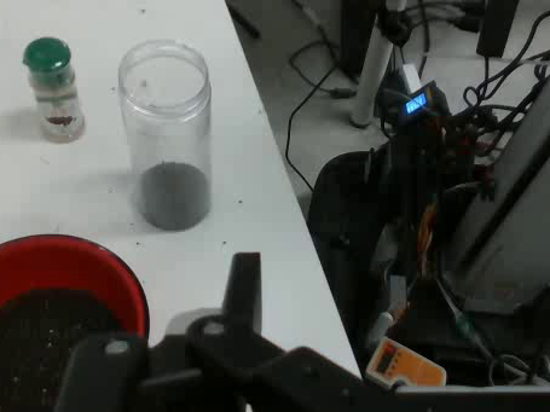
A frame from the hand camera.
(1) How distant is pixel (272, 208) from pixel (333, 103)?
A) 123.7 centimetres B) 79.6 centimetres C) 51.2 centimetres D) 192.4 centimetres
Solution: B
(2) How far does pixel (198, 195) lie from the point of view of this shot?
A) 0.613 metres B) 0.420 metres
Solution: A
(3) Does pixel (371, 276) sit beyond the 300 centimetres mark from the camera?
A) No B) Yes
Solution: A
